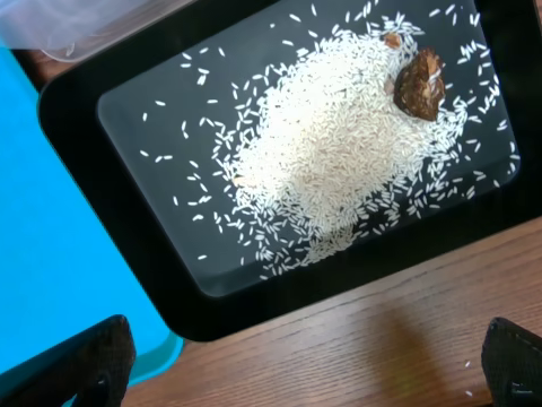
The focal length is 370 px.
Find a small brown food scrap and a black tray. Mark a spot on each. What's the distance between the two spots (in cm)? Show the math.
Small brown food scrap: at (418, 84), depth ~ 20.4 cm
Black tray: at (202, 315), depth ~ 26.7 cm
Offset across the image ~ 20.3 cm
Depth offset = 26.7 - 20.4 = 6.3 cm
Straight-line distance = sqrt(offset across the image**2 + depth offset**2) = sqrt(20.3**2 + 6.3**2) = 21.3 cm
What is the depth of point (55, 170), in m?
0.255
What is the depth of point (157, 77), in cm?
23.5
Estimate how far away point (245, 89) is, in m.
0.235
